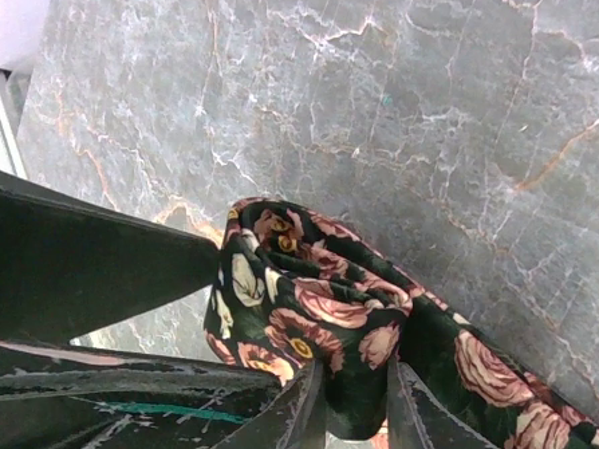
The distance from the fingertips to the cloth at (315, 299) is 23mm.
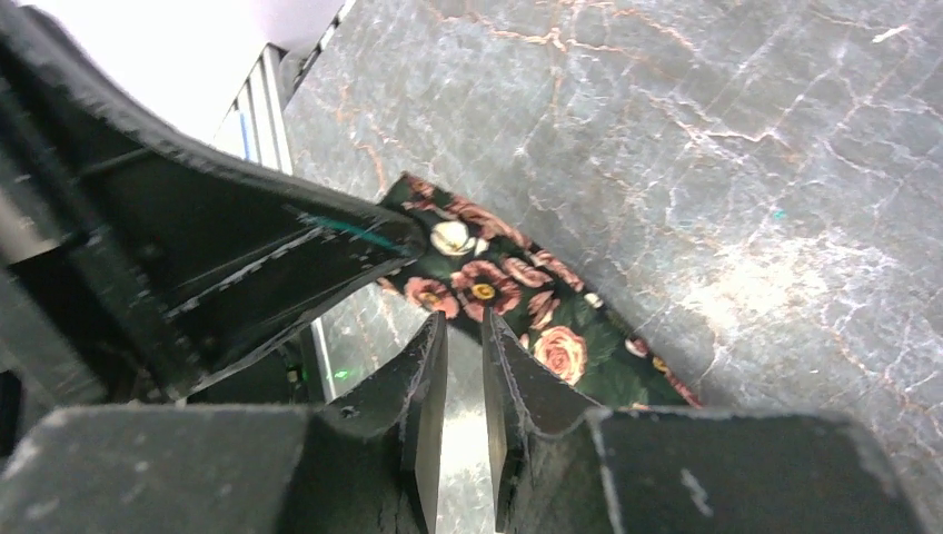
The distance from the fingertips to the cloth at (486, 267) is 28mm.
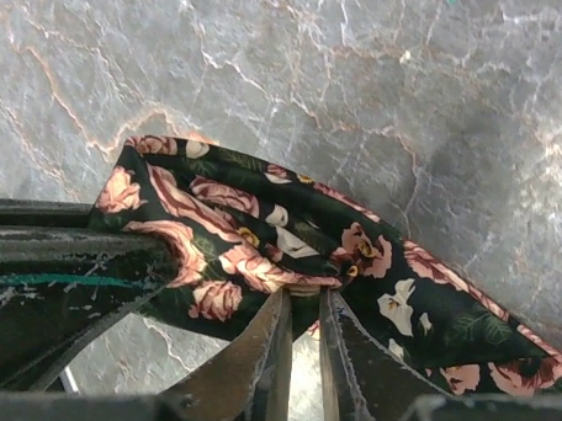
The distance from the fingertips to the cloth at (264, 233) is 24mm.
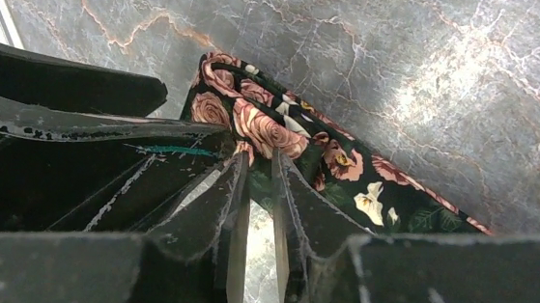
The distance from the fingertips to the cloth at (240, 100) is 26mm.
